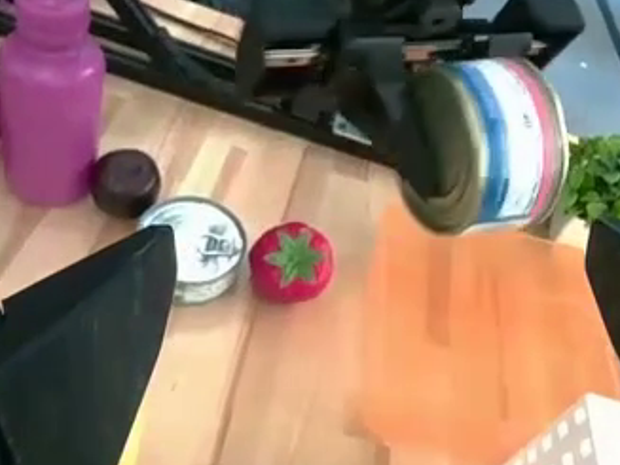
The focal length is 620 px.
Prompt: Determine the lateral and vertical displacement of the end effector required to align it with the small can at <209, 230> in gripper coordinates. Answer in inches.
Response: You'd move 4.5 in left and 7.0 in down.

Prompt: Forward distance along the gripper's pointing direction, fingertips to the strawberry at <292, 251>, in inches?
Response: 12.5 in along the approach axis.

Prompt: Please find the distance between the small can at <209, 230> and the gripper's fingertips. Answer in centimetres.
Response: My estimate: 40.3 cm.

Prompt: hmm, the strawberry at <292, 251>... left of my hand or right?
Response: Left, as far as I can tell.

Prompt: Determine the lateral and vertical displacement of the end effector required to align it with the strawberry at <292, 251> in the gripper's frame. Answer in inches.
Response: Shift 1.8 in left and 7.1 in down.

